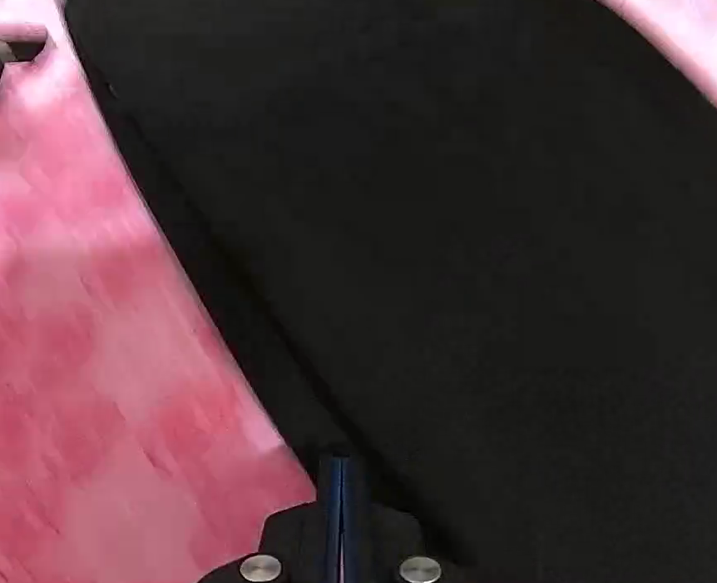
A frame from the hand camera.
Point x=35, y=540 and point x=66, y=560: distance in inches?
Roughly 0.6 inches

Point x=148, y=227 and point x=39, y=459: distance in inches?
Roughly 3.5 inches

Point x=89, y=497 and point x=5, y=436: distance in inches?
Roughly 1.7 inches

